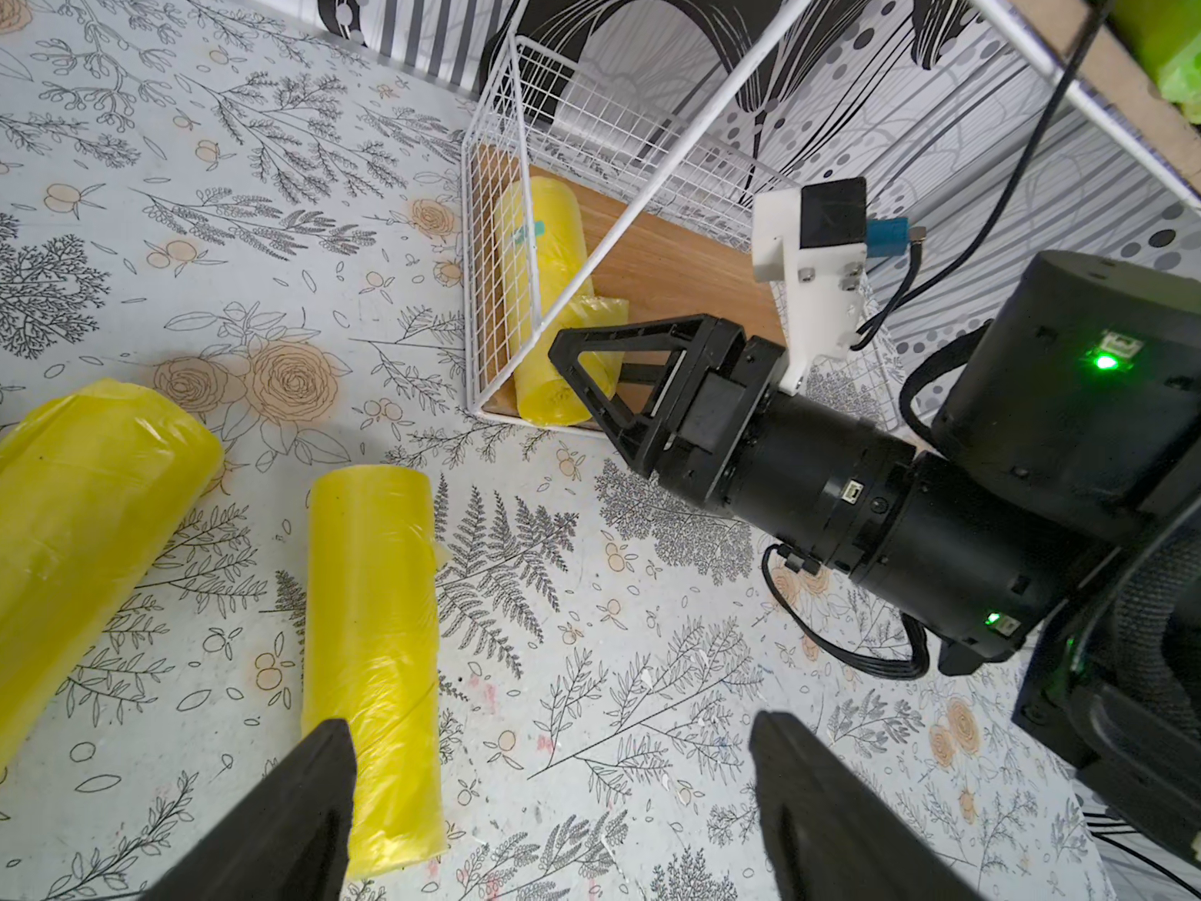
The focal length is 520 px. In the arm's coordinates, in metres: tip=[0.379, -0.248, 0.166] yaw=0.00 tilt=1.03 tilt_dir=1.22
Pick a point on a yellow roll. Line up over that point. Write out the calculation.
Yellow roll: at (372, 543)
Going straight down, the gripper lands at: (391, 728)
Offset right in the picture ≈ -0.015 m
Offset up in the picture ≈ 0.060 m
Picture right, in the arm's axes = (cos(yaw), sin(yaw)) = (cos(0.00), sin(0.00)) = (1.000, 0.000)
Picture up, in the arm's axes = (-sin(yaw), cos(yaw)) = (0.000, 1.000)
Move = offset right · picture right + offset up · picture up = -0.015 · (1.000, 0.000) + 0.060 · (0.000, 1.000) = (-0.015, 0.060) m
Goal = tip + move = (0.379, -0.248) + (-0.015, 0.060) = (0.364, -0.188) m
Length of the move = √((-0.015)² + 0.060²) = 0.062 m
Lined up already (within 0.02 m)? 0.062 ≥ 0.02, so no
